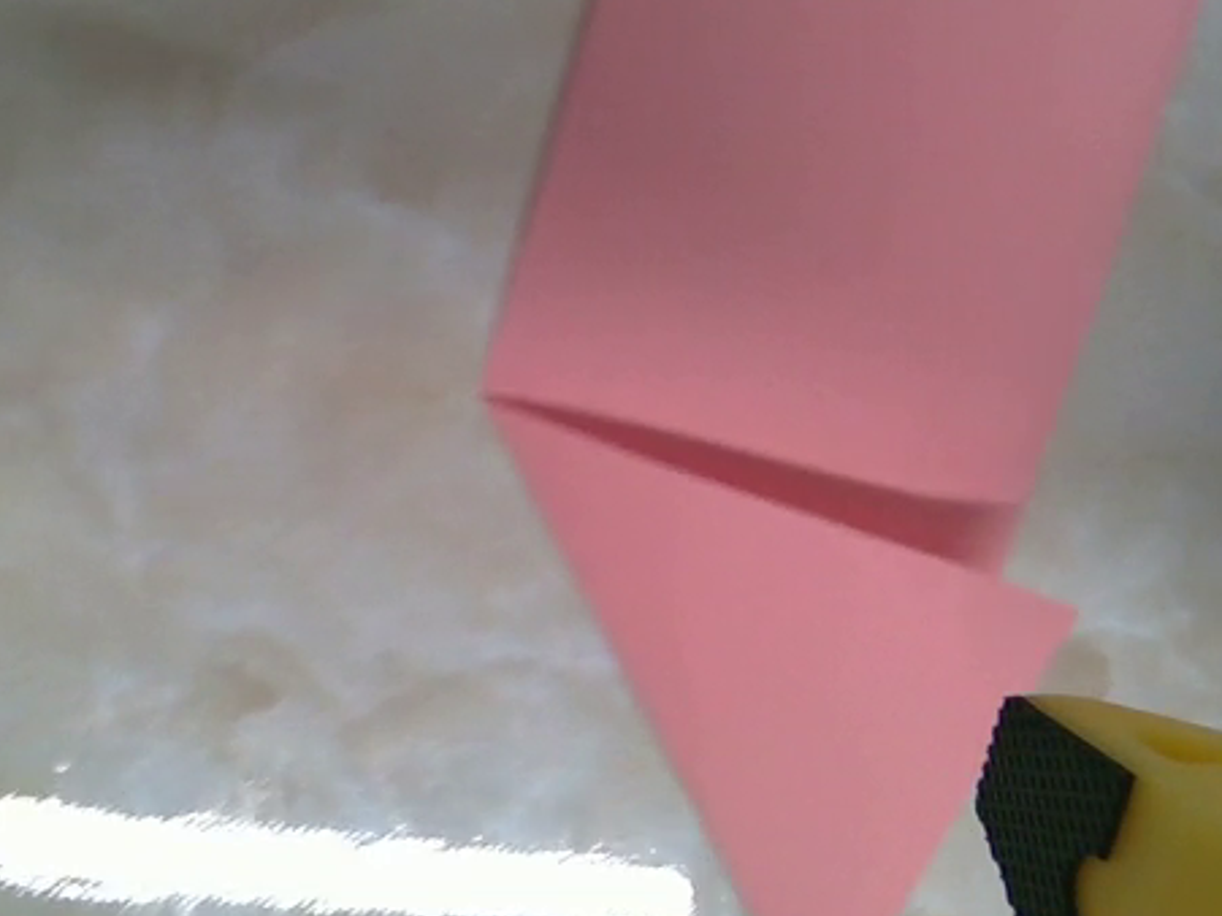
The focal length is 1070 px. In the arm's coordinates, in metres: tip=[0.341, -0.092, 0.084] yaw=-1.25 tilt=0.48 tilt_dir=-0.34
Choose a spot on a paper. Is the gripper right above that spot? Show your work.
Paper: pixel (871, 79)
Where the gripper would land: (315, 543)
Error right in the image ≈ 0.093 m
Error up in the image ≈ 0.074 m
Image right, in the arm's axes = (cos(yaw), sin(yaw)) = (cos(-1.25), sin(-1.25)) = (0.315, -0.949)
Image up, in the arm's axes = (-sin(yaw), cos(yaw)) = (0.949, 0.315)
Move = error right * image right + error up * image up = 0.093 * (0.315, -0.949) + 0.074 * (0.949, 0.315) = (0.100, -0.065) m
New position = tip + move = (0.341, -0.092) + (0.100, -0.065) = (0.441, -0.157) m
Distance to move = sqrt(0.100^2 + (-0.065)^2) = 0.119 m
Lined up (within 0.02 m)? 0.119 >= 0.02, so no
